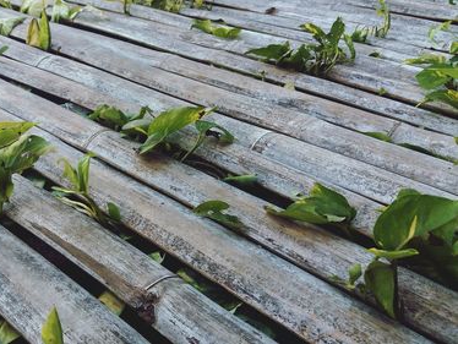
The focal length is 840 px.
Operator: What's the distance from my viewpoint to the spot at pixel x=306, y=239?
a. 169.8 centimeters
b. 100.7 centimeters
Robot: b
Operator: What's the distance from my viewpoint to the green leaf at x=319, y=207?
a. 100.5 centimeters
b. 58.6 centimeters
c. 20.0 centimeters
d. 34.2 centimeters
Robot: a
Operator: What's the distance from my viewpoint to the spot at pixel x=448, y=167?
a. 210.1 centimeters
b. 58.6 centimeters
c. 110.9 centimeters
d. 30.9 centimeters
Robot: c
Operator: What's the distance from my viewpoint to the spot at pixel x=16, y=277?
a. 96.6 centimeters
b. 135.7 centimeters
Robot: a
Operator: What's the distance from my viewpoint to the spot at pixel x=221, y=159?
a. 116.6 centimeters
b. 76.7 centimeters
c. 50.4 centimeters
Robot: a
